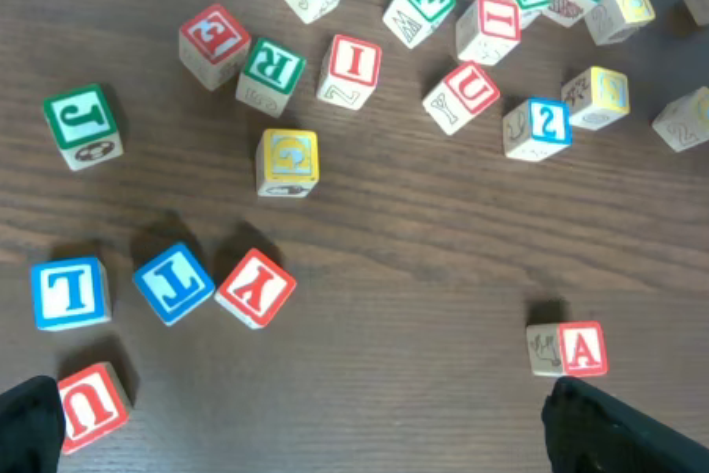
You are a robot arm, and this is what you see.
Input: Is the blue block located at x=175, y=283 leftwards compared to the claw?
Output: yes
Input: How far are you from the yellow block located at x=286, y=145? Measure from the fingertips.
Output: The yellow block located at x=286, y=145 is 7.9in away.
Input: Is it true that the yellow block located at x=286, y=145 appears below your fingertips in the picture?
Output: No.
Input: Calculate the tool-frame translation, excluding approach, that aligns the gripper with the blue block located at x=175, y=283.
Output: Move the gripper 2.4in to the left and 2.5in down.
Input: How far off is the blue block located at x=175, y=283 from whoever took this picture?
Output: Somewhere near 9.9in.
